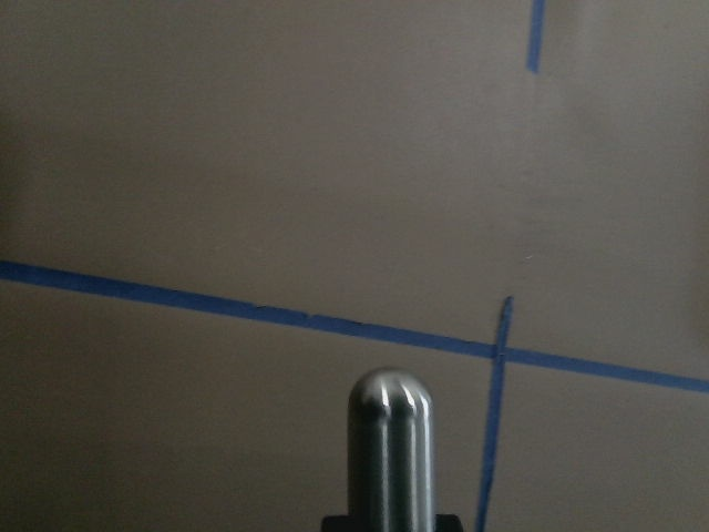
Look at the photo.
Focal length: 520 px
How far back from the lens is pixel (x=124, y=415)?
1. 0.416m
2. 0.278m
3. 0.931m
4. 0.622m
2
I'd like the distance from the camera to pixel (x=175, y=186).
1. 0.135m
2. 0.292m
2
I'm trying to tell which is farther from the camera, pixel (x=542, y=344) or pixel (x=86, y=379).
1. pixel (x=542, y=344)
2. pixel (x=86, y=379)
1
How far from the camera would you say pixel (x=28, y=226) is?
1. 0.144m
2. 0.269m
2
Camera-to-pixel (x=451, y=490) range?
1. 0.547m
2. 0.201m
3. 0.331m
3
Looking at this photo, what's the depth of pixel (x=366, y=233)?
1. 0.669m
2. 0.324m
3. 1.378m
2
